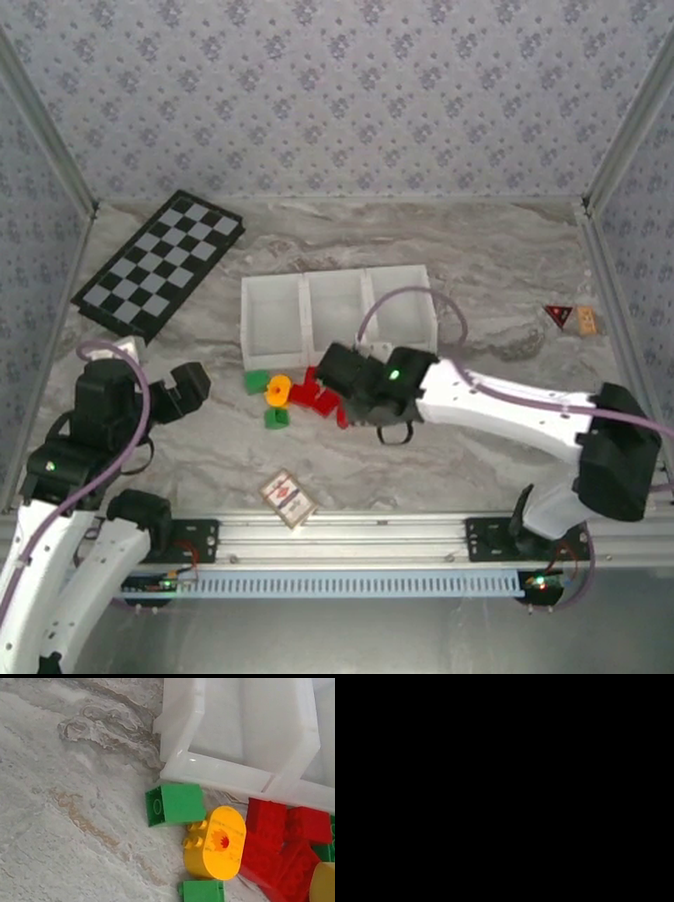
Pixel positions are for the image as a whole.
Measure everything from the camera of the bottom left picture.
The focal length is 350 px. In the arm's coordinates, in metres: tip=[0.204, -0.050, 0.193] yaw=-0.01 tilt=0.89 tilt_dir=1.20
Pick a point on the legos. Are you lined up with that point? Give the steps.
Legos: pixel (276, 846)
Going straight down, the gripper lands at: (36, 886)
Offset right in the image: about 0.219 m
Offset up in the image: about 0.035 m
Image right, in the arm's axes = (cos(yaw), sin(yaw)) = (cos(-0.01), sin(-0.01)) = (1.000, -0.010)
Image up, in the arm's axes = (-sin(yaw), cos(yaw)) = (0.010, 1.000)
Move = offset right * image right + offset up * image up = 0.219 * (1.000, -0.010) + 0.035 * (0.010, 1.000) = (0.219, 0.033) m
New position = tip + move = (0.204, -0.050) + (0.219, 0.033) = (0.423, -0.017) m
Length of the move = sqrt(0.219^2 + 0.033^2) = 0.221 m
Lined up (within 0.02 m)? 0.221 >= 0.02, so no
